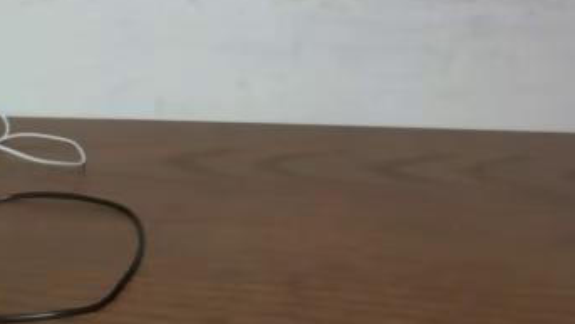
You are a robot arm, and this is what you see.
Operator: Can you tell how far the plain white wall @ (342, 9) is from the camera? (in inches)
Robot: 22.8in.
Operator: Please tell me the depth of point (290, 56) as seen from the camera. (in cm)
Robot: 59.2cm.
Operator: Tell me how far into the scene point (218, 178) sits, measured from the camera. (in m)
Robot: 0.500m.
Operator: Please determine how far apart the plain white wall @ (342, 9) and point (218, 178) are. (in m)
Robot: 0.220m.
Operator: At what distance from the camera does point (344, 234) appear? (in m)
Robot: 0.438m.
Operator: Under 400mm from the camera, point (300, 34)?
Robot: No.
